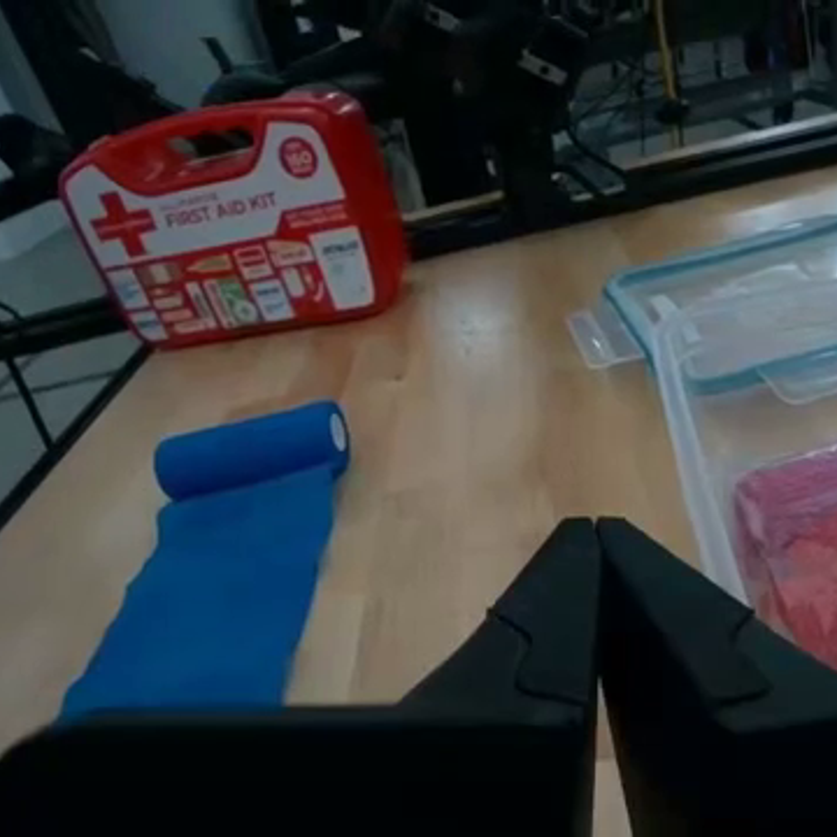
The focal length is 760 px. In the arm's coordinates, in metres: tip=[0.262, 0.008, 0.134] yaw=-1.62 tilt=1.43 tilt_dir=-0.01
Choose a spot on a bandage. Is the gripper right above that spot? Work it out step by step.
Bandage: at (238, 559)
Where the gripper would land: below the picture
Error right in the picture ≈ -0.183 m
Error up in the picture ≈ 0.205 m
Picture right, in the arm's axes = (cos(yaw), sin(yaw)) = (cos(-1.62), sin(-1.62)) = (-0.049, -0.999)
Picture up, in the arm's axes = (-sin(yaw), cos(yaw)) = (0.999, -0.049)
Move = error right · picture right + error up · picture up = -0.183 · (-0.049, -0.999) + 0.205 · (0.999, -0.049) = (0.214, 0.173) m
Goal = tip + move = (0.262, 0.008) + (0.214, 0.173) = (0.476, 0.181) m
Length of the move = √(0.214² + 0.173²) = 0.275 m
Lined up (within 0.02 m)? 0.275 ≥ 0.02, so no
